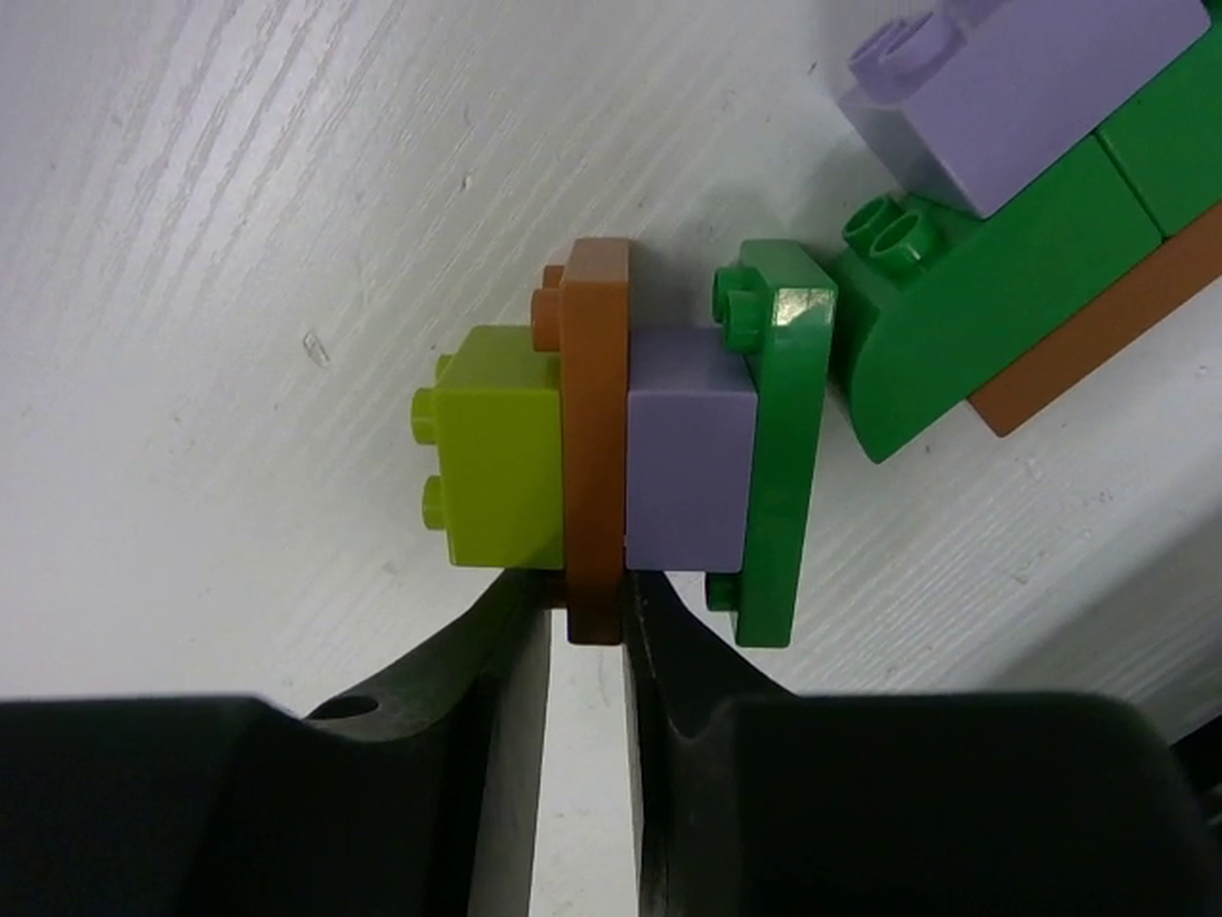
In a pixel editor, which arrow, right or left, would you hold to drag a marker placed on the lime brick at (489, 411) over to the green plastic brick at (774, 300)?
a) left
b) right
b
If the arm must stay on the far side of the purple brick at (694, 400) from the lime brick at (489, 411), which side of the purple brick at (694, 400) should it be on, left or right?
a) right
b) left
a
